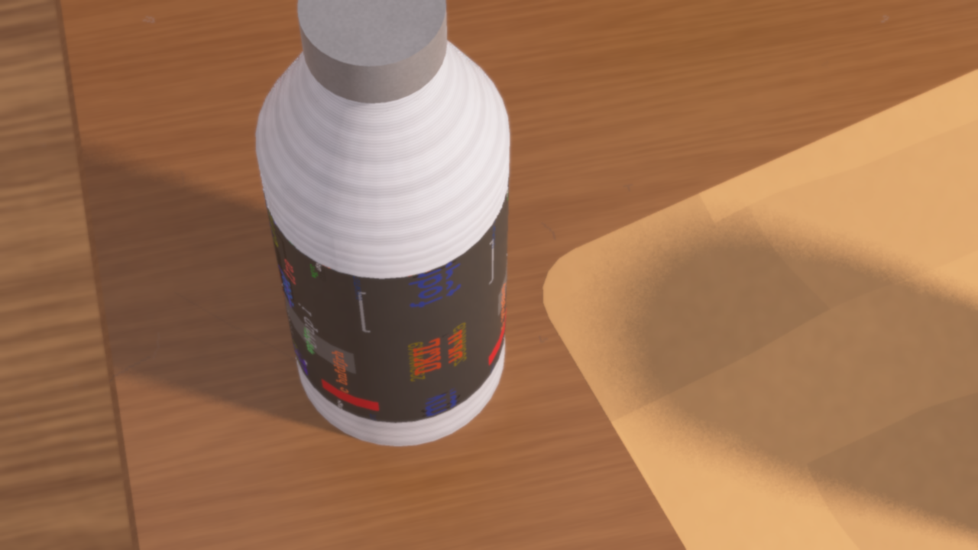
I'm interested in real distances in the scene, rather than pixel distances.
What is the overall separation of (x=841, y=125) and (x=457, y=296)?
0.541 feet

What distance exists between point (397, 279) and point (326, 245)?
0.062ft

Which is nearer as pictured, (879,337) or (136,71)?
(879,337)

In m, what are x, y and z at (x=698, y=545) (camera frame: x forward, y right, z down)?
(0.488, 0.054, 0.070)

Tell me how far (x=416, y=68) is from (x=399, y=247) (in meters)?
0.05

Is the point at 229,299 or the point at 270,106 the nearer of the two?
the point at 270,106

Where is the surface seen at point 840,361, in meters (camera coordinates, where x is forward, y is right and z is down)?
(0.514, 0.096, 0.024)

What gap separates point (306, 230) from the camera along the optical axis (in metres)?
0.41

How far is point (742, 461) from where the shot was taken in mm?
499

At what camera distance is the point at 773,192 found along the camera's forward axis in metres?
0.54

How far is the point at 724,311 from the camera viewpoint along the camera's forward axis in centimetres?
52.1

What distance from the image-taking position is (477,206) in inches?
16.24

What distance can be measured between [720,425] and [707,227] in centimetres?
6.1

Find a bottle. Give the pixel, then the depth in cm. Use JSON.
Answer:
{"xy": [389, 218], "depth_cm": 40.4}

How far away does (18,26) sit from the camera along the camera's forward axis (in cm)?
141.7

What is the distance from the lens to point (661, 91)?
55.7 centimetres

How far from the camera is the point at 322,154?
39.8 cm

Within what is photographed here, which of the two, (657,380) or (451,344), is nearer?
(451,344)
